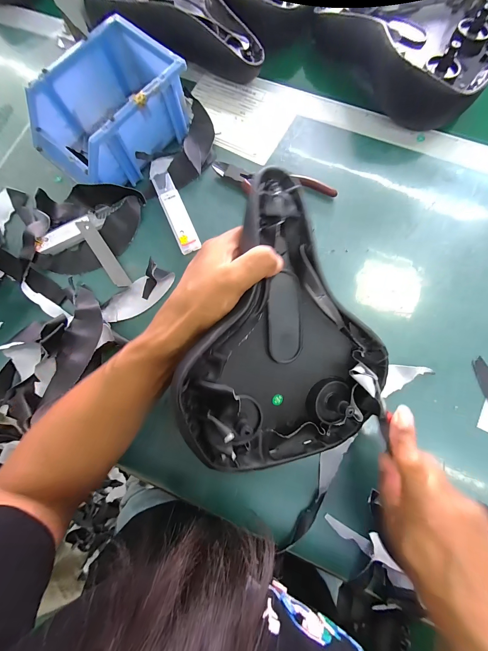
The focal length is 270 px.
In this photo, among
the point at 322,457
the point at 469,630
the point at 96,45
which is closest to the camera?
the point at 469,630

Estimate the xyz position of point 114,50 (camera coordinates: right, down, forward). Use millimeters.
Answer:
(-163, -345, 336)

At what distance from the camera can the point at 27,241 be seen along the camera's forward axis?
33.0 centimetres

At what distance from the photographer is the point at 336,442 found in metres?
0.25

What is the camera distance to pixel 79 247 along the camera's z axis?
1.104ft

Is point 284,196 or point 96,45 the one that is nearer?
point 284,196

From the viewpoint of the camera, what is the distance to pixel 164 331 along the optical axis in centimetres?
20.0

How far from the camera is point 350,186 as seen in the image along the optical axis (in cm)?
34.7

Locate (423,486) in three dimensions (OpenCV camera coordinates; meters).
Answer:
(0.126, 0.112, 0.186)

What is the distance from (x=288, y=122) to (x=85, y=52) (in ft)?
0.85

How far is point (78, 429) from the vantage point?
21.1cm

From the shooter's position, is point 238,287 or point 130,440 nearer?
point 238,287

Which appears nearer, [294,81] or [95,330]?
[95,330]

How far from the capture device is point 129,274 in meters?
0.33

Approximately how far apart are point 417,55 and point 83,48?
0.41 metres

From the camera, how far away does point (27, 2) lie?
0.48m

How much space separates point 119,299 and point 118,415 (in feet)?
0.49

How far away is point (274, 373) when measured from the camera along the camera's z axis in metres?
0.23

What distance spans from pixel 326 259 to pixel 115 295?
0.26 meters

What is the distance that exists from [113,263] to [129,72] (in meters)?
0.27

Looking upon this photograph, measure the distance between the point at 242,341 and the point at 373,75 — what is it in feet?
1.31

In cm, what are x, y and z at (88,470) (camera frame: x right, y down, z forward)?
(-13.3, 12.4, 22.9)

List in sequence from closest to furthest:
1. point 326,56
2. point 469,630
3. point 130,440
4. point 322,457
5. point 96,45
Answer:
1. point 469,630
2. point 130,440
3. point 322,457
4. point 96,45
5. point 326,56
